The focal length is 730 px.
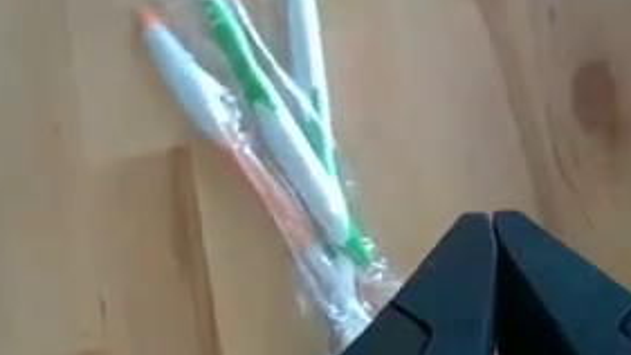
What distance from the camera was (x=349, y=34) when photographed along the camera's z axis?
0.28 meters

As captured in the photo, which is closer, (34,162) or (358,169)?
(358,169)

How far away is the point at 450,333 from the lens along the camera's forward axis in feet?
0.22

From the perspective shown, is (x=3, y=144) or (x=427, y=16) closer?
(x=427, y=16)

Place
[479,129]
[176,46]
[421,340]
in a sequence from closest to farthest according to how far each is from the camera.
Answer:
[421,340] → [479,129] → [176,46]

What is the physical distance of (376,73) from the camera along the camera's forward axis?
10.77 inches

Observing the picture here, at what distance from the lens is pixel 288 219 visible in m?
0.27

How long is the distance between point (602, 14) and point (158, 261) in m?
0.19

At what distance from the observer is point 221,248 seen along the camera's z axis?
0.933ft

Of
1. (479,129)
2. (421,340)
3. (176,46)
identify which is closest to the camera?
(421,340)

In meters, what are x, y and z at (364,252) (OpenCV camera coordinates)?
(0.019, 0.027, 0.265)

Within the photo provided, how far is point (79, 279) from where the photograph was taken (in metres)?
0.30

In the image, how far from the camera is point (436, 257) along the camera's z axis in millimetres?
86

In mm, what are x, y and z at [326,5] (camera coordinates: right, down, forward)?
(5, -67, 281)

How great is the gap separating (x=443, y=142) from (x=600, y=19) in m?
0.07

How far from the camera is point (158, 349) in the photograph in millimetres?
288

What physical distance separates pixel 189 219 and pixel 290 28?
0.268ft

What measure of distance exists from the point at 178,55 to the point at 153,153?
0.04 m

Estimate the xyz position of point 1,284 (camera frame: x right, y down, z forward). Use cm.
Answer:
(-11.9, 4.0, 30.7)

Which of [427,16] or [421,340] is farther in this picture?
[427,16]

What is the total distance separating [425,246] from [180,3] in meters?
0.13

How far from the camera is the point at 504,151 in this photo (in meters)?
0.26

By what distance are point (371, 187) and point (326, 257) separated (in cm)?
3.0
